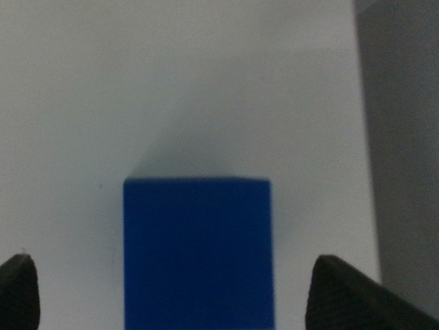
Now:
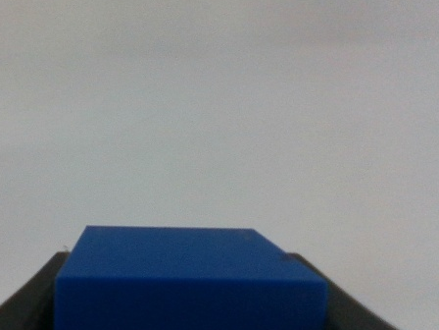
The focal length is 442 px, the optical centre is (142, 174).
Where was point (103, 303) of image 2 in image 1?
moved
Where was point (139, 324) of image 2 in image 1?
moved
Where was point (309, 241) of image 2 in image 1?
out of view
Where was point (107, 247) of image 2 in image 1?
moved
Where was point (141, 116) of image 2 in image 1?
out of view
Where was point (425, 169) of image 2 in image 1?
out of view
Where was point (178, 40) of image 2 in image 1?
out of view
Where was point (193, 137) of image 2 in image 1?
out of view
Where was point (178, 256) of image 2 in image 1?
moved
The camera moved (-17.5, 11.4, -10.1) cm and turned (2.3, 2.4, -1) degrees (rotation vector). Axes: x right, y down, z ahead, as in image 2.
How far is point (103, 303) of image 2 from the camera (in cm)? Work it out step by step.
In image 1: it moved, so can't triangulate
Estimated depth ≈ 9.8 cm
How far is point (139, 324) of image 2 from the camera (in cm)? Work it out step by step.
In image 1: it moved, so can't triangulate
Estimated depth ≈ 9.9 cm
